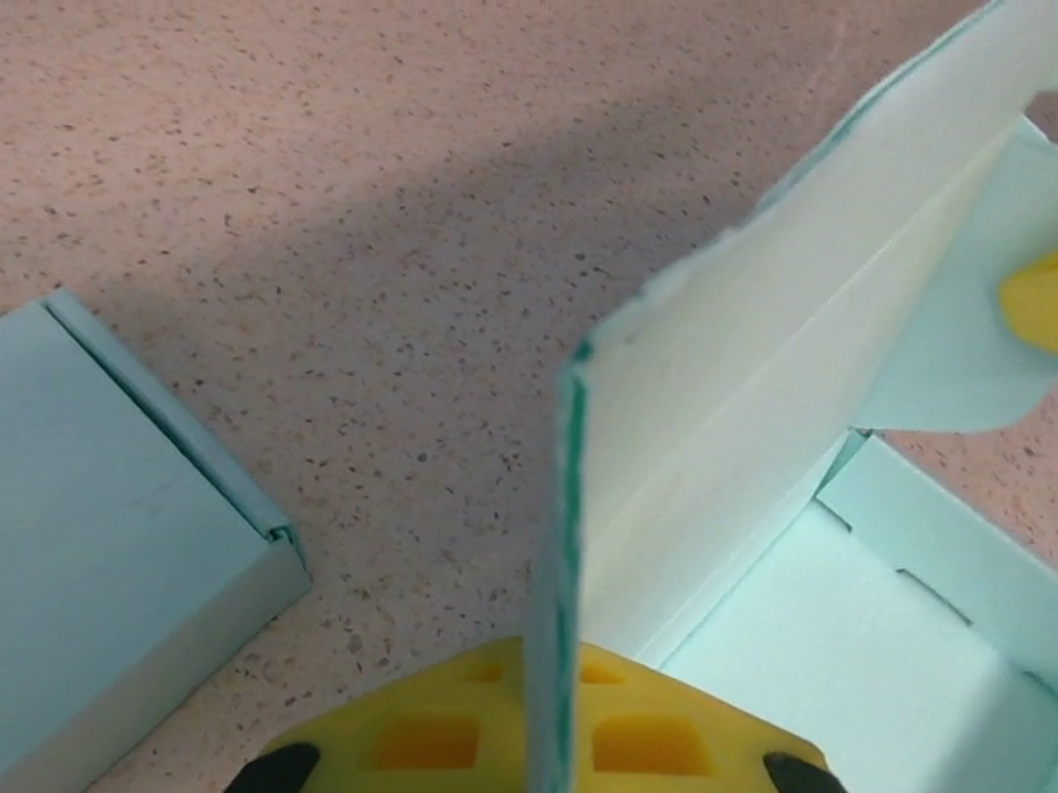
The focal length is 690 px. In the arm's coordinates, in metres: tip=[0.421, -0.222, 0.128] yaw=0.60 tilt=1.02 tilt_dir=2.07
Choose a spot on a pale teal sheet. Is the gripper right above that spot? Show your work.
Pale teal sheet: at (92, 532)
Where the gripper would land: (478, 752)
Offset right in the image ≈ -0.098 m
Offset up in the image ≈ 0.041 m
Image right, in the arm's axes = (cos(yaw), sin(yaw)) = (cos(0.60), sin(0.60)) = (0.825, 0.565)
Image up, in the arm's axes = (-sin(yaw), cos(yaw)) = (-0.565, 0.825)
Move = offset right × image right + offset up × image up = -0.098 × (0.825, 0.565) + 0.041 × (-0.565, 0.825) = (-0.104, -0.022) m
New position = tip + move = (0.421, -0.222) + (-0.104, -0.022) = (0.317, -0.244) m
Length of the move = √((-0.104)² + (-0.022)²) = 0.106 m
Lined up (within 0.02 m)? 0.106 ≥ 0.02, so no
